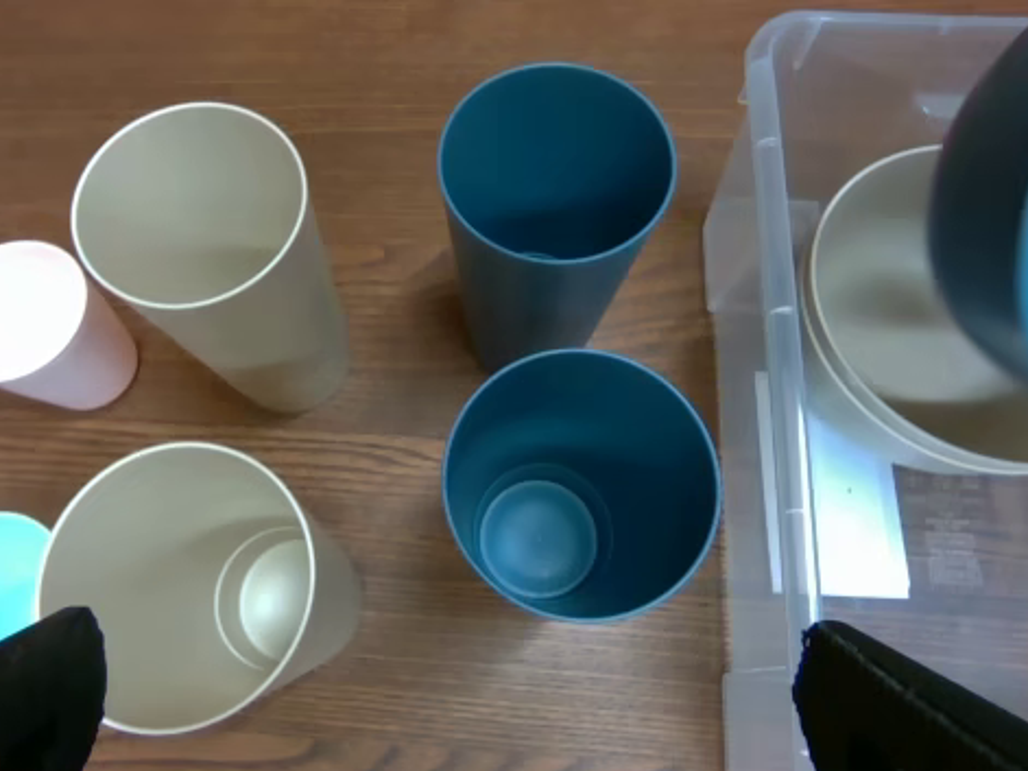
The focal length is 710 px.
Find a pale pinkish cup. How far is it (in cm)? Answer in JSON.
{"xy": [29, 335], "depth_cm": 36.6}
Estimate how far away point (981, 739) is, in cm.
6.4
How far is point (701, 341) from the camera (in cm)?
42.1
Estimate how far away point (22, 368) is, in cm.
33.8
